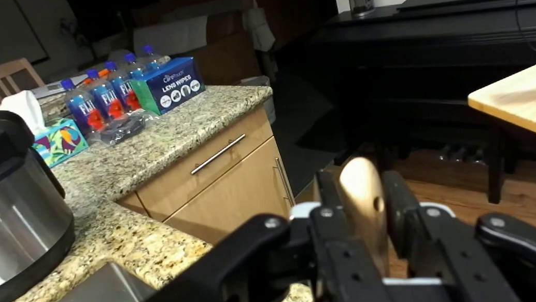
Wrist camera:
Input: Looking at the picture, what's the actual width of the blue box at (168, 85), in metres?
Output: Approximately 0.119 metres.
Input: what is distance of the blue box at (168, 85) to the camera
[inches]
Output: It's roughly 45.5 inches from the lens.
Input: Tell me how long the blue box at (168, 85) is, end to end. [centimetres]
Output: I'd guess 20.1 centimetres.
